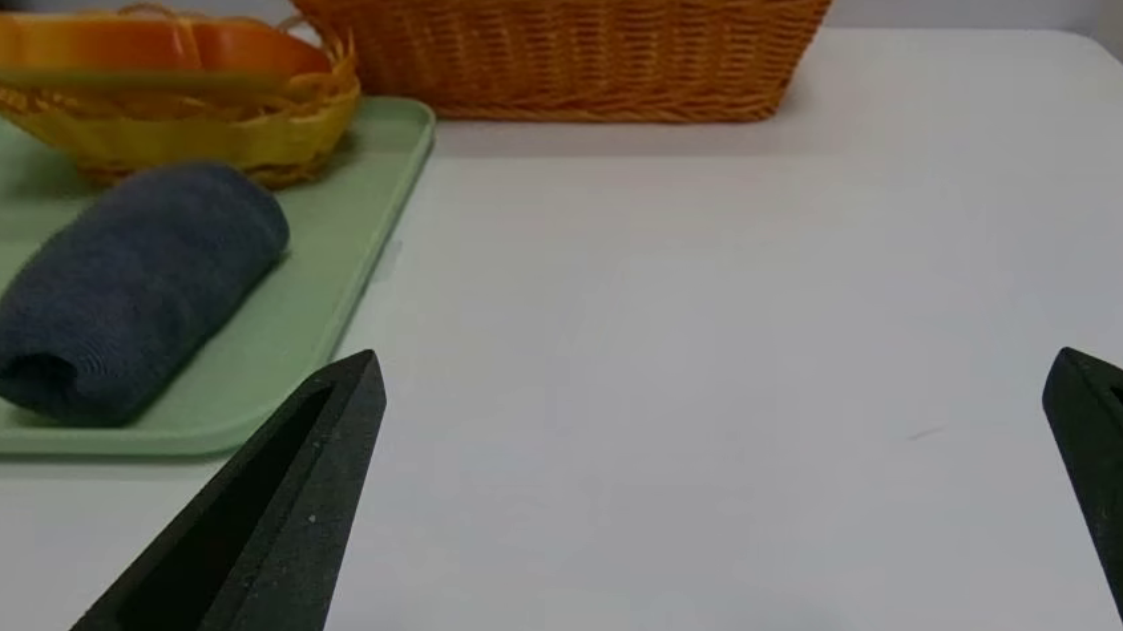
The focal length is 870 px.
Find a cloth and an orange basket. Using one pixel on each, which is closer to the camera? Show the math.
Cloth: at (132, 288), depth ≈ 26.3 cm
Orange basket: at (577, 25), depth ≈ 41.1 cm
Depths: 26.3 < 41.1
Closer to the camera: cloth
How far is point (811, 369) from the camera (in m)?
0.297
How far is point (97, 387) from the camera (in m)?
0.252
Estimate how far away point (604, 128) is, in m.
0.457
